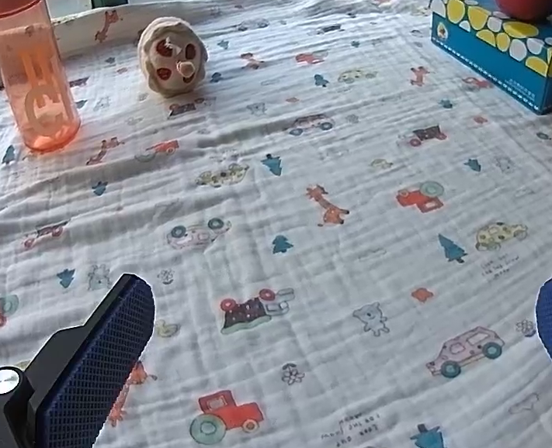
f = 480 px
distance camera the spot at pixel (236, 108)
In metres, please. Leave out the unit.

0.516

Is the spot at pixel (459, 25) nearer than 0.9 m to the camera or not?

yes

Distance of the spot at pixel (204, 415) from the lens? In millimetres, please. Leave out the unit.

279

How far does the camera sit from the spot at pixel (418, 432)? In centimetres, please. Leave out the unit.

25.6

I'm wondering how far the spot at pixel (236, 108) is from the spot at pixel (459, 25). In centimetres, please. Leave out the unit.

29.4

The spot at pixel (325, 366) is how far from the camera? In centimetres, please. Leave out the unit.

29.8

